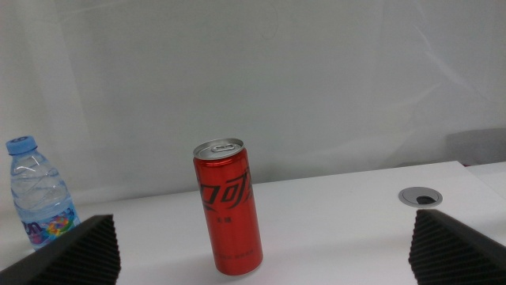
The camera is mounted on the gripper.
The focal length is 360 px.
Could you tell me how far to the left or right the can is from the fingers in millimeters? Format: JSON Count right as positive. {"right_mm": -29}
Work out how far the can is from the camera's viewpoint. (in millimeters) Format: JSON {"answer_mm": 360}
